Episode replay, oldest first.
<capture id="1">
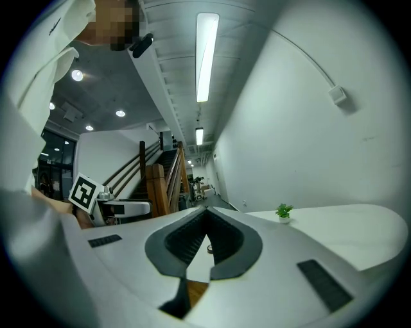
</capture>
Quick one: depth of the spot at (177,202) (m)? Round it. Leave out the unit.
1.9
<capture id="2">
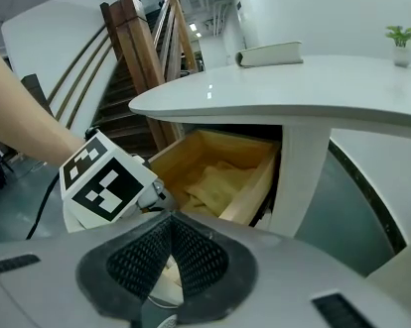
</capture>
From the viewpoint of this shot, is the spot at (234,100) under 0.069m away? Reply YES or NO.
NO.
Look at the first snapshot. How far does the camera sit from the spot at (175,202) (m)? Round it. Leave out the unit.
1.8
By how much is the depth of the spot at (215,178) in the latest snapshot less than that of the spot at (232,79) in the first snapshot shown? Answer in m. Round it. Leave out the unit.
1.1
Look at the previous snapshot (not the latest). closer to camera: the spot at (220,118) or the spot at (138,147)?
spot at (220,118)
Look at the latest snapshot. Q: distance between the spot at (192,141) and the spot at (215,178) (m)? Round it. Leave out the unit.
0.1
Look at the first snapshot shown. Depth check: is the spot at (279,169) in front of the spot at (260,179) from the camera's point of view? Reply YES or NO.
YES.
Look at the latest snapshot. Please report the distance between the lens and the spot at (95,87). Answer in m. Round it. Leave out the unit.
1.8
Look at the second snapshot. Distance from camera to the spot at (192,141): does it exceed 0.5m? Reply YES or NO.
NO.
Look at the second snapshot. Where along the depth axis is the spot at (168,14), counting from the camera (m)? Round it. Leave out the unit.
1.4
